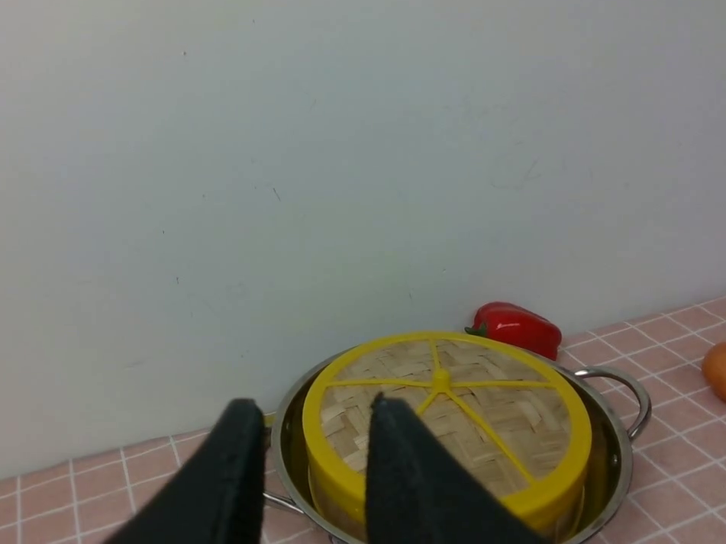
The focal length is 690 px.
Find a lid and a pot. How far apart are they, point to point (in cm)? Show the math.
Lid: at (494, 401), depth ≈ 54.1 cm
Pot: at (609, 461), depth ≈ 51.5 cm
Gap in the image plane ≈ 8.7 cm
Depth gap = 54.1 - 51.5 = 2.6 cm
Total distance = √(gap in the image plane² + depth gap²) = √(8.7² + 2.6²) = 9.1 cm
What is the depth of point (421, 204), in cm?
66.3
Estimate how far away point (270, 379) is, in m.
0.697
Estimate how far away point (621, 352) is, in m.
0.764
